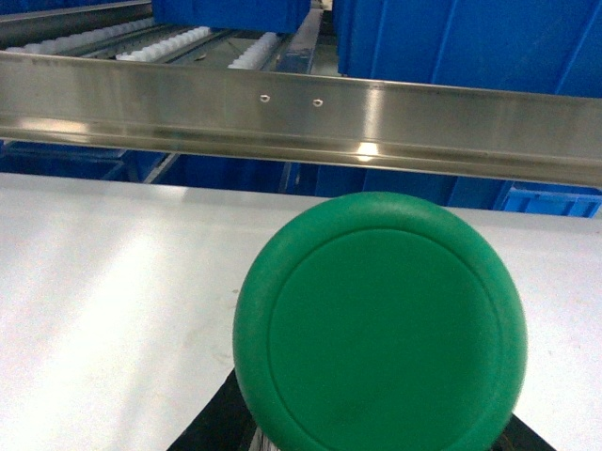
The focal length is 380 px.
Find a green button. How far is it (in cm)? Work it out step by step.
Pixel: (381, 324)
Opposite edges: (233, 321), (525, 321)
Size in the image = 525 - 233 = 292 px
Physical size ~ 5.0 cm
Depth = focal length * physical size / size in the image = 380 * 5.0 / 292 = 6.5 cm
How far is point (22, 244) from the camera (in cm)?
42.9
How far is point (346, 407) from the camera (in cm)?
6.2
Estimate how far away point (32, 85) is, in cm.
39.6
